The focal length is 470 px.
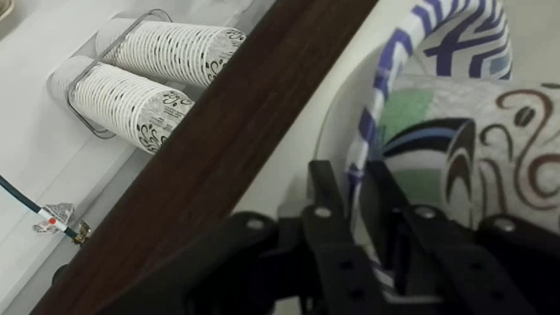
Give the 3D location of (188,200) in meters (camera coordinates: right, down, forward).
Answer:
(-0.036, 0.016, 0.182)

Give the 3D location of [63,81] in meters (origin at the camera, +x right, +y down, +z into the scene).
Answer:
(-0.334, -0.117, 0.714)

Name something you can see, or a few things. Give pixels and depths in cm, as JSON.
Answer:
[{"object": "tea cup", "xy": [535, 163], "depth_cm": 15.5}, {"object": "stacked paper cups", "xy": [116, 100], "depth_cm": 60.9}]

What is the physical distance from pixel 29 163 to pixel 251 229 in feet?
2.469

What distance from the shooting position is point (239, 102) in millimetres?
202

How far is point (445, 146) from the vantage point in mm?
171

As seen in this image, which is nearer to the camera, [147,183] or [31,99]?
[147,183]

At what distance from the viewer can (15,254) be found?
2.399ft

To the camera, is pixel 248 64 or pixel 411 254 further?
pixel 248 64

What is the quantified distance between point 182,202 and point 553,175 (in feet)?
0.419

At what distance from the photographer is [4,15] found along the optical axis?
629 millimetres

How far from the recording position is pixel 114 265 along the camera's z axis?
0.178m

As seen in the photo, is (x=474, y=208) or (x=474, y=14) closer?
(x=474, y=208)

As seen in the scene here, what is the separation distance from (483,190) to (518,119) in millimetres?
27

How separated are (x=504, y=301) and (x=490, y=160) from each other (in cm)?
8.4

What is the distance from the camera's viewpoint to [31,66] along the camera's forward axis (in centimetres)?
71.6

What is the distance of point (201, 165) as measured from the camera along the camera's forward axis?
0.190 metres

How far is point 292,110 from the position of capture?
7.37 inches
